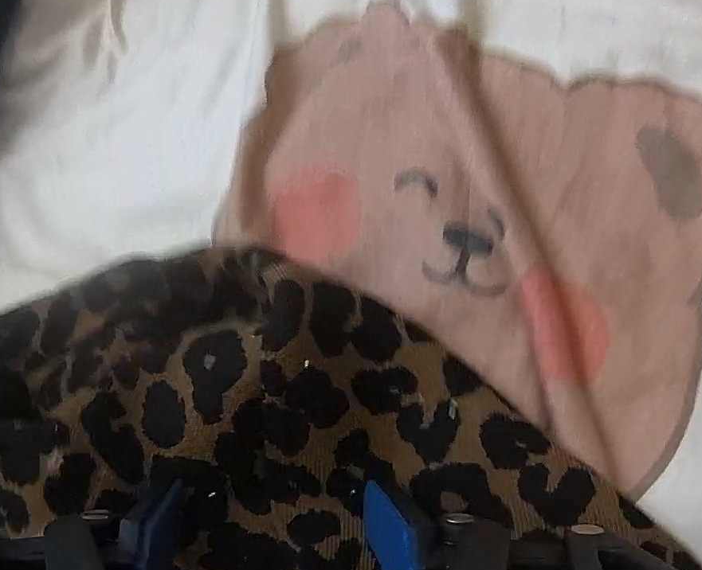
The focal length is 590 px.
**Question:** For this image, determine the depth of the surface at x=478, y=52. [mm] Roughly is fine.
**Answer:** About 222 millimeters.

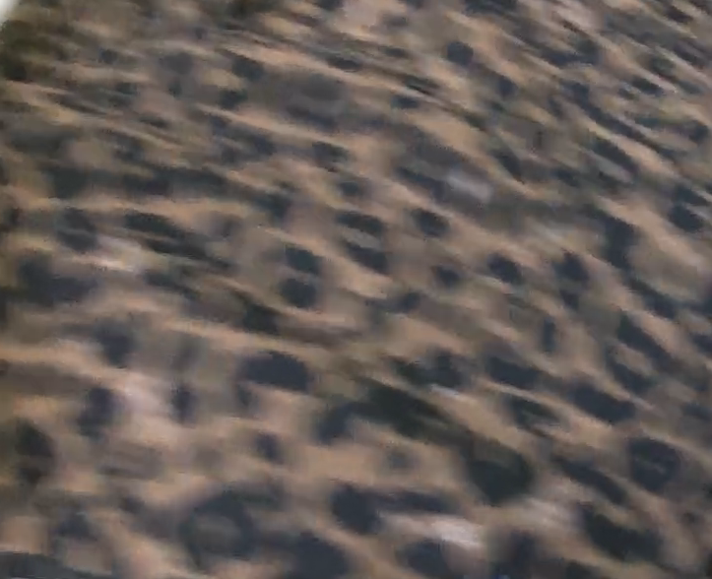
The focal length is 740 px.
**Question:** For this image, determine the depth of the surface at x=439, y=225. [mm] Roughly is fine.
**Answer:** About 256 millimeters.

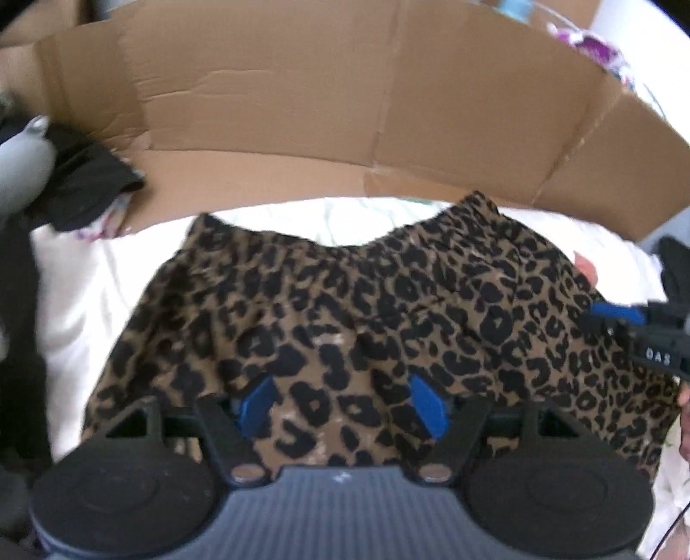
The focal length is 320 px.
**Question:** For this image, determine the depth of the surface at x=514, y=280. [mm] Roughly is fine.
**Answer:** About 263 millimeters.

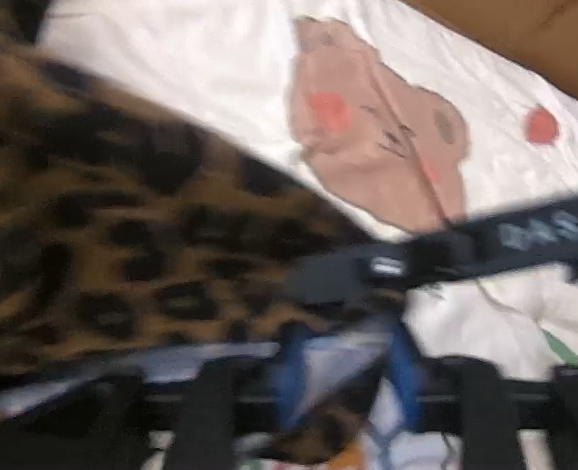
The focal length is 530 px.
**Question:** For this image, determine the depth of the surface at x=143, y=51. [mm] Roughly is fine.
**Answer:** About 359 millimeters.

